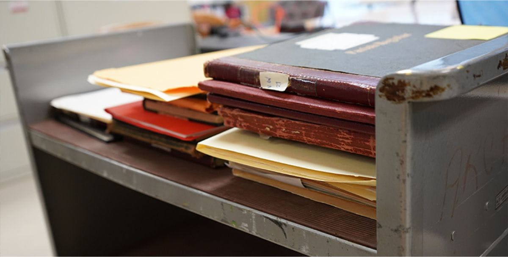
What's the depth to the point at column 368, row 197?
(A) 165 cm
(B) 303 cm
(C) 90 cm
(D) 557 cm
(C) 90 cm
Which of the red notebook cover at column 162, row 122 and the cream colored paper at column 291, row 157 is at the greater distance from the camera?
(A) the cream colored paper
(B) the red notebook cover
(B) the red notebook cover
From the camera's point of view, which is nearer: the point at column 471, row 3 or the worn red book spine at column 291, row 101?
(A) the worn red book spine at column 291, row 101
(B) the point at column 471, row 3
(A) the worn red book spine at column 291, row 101
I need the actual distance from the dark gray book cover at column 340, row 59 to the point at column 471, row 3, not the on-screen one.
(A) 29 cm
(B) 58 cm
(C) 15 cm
(A) 29 cm
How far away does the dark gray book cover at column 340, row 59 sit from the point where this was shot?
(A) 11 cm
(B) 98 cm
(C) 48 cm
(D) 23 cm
(B) 98 cm
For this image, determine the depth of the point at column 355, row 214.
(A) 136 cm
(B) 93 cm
(B) 93 cm
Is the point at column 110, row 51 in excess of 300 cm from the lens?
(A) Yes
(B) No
(B) No
